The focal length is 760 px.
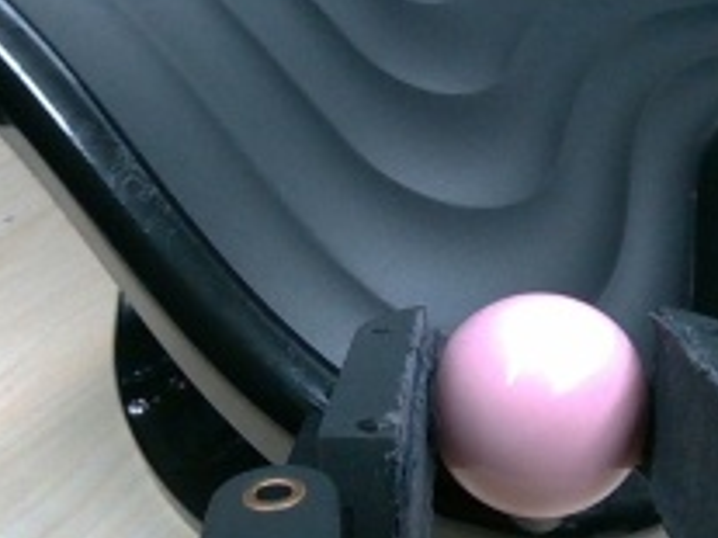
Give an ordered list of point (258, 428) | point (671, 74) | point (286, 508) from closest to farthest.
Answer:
point (286, 508), point (258, 428), point (671, 74)

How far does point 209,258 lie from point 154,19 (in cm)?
6.4

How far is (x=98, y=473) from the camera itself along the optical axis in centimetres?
25.8

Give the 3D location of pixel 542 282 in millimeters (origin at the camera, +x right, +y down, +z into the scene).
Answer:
(40, 3, 160)

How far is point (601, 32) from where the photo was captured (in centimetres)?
20.7

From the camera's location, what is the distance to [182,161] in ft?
0.478

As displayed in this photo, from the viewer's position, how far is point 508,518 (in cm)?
10.0

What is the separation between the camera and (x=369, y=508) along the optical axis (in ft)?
0.236

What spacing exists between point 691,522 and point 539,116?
0.125 metres

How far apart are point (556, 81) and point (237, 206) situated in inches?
3.64

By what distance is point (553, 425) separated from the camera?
0.283 ft

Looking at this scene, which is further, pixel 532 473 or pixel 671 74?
pixel 671 74

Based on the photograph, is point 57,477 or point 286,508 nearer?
point 286,508

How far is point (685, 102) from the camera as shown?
200 millimetres

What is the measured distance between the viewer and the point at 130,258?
12.6 centimetres

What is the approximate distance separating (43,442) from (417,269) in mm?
177

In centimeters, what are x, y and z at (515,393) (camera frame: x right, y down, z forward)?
(1.9, 1.5, 8.8)

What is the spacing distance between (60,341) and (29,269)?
1.93 inches

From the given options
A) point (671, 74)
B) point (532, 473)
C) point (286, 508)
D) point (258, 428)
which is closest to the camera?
point (286, 508)

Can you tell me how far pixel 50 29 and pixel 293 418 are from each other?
8.4 cm

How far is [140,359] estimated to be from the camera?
276mm

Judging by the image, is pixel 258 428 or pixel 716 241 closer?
pixel 258 428

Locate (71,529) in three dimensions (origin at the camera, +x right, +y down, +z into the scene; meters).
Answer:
(-0.088, 0.081, 0.244)
